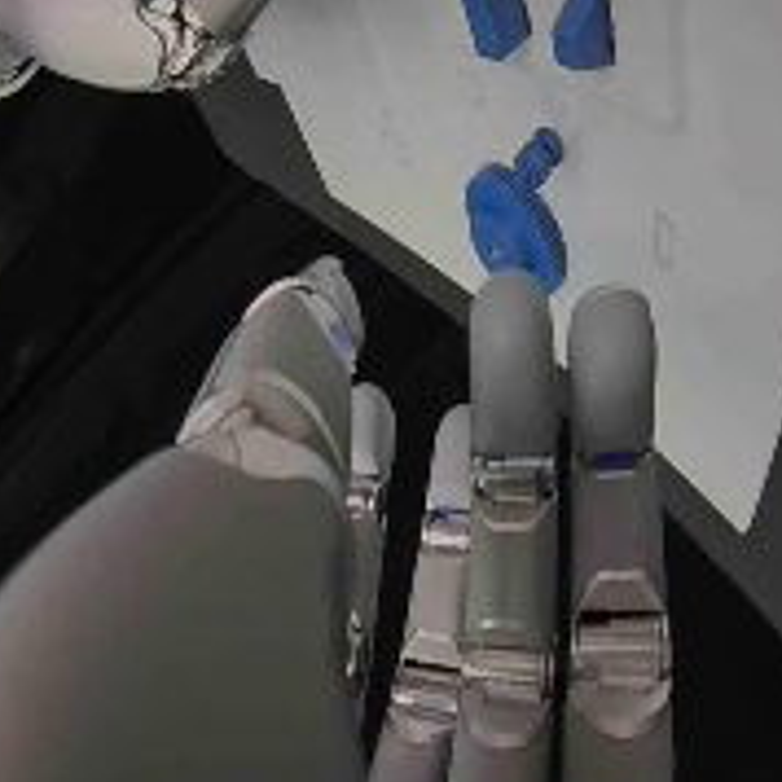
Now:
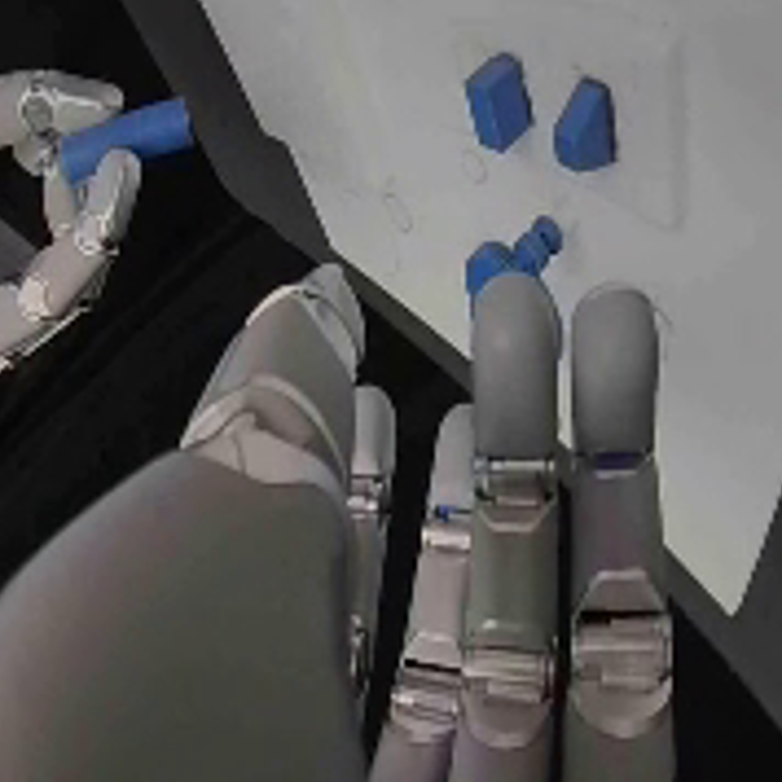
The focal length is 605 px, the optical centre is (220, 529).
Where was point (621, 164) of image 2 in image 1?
[620, 65]
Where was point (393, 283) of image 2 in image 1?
[392, 222]
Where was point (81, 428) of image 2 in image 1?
[83, 403]
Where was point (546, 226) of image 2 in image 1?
[548, 137]
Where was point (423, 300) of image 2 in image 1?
[423, 236]
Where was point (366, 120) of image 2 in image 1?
[363, 54]
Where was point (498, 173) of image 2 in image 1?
[496, 89]
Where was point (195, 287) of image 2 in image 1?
[193, 256]
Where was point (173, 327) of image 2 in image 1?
[172, 297]
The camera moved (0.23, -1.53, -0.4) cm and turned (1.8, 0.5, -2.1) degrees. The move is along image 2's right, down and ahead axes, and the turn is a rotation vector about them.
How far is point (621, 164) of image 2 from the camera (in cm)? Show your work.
Match in image 1: (620, 65)
Lens distortion: too large to triangulate
Estimated depth ≈ 14.8 cm
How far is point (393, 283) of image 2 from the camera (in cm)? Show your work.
Match in image 1: (392, 222)
Lens distortion: too large to triangulate
Estimated depth ≈ 39.7 cm
